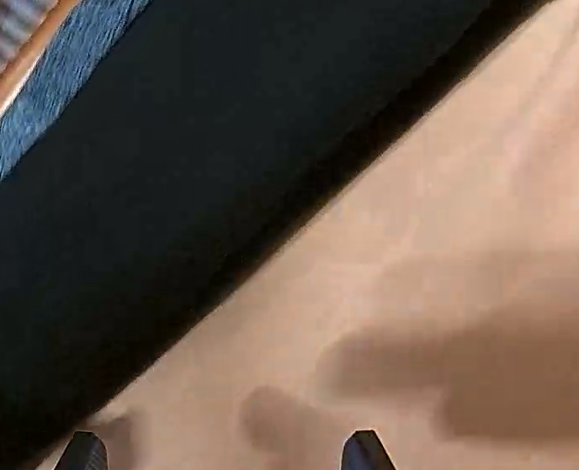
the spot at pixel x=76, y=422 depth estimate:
19.7 cm.
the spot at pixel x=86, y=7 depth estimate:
19.4 cm.
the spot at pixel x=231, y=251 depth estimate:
17.4 cm.
